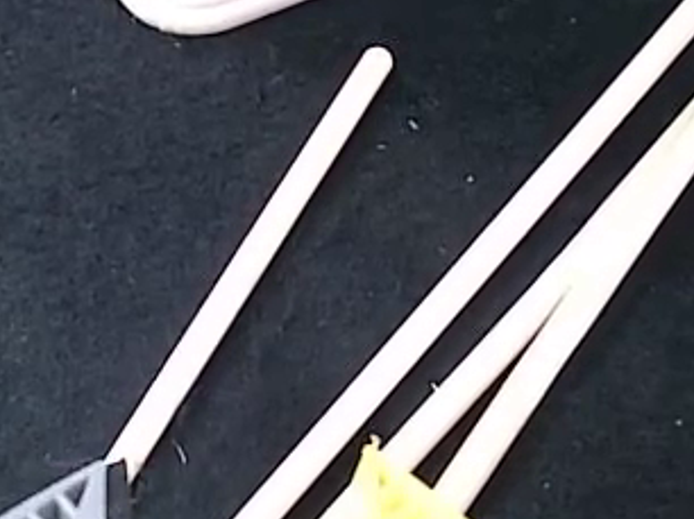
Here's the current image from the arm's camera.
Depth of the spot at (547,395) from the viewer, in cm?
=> roughly 16.8 cm
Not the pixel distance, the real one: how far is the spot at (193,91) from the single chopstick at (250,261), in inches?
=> roughly 1.5 in
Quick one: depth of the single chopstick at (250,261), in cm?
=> roughly 17.7 cm
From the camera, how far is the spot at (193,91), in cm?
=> roughly 19.3 cm
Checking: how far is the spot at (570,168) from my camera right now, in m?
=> roughly 0.184 m
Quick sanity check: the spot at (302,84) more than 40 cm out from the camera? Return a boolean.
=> false
